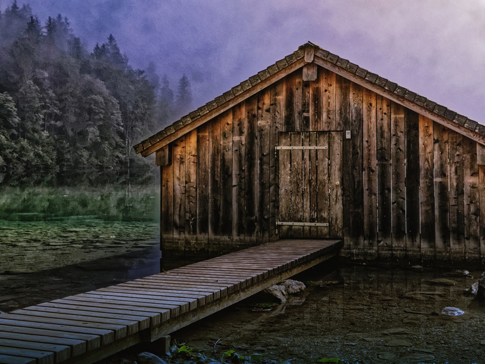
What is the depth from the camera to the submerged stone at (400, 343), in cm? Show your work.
Edge pixels: (384, 344), (412, 344)
Physical size across the line of sight: about 27.7 cm
Size in the image = 412 - 384 = 28 px
Focal length: about 520 px
Distance from the camera = focal length * physical size / size in the image = 520 * 27.7 / 28 = 514.4 cm
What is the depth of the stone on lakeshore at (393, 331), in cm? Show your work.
Edge pixels: (380, 332), (409, 331)
Physical size across the line of sight: about 32.3 cm
Size in the image = sqrt((409 - 380)^2 + (332 - 331)^2) = 29 px
Distance from the camera = focal length * physical size / size in the image = 520 * 32.3 / 29 = 579.2 cm
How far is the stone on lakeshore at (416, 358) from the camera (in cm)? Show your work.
Edge pixels: (401, 357), (434, 357)
Physical size across the line of sight: about 30.2 cm
Size in the image = 434 - 401 = 33 px
Distance from the camera = focal length * physical size / size in the image = 520 * 30.2 / 33 = 475.9 cm
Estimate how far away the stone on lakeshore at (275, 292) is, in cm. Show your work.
Edge pixels: (265, 288), (286, 300)
Physical size across the line of sight: about 32.4 cm
Size in the image = sqrt((286 - 265)^2 + (300 - 288)^2) = 24 px
Distance from the camera = focal length * physical size / size in the image = 520 * 32.4 / 24 = 702.0 cm
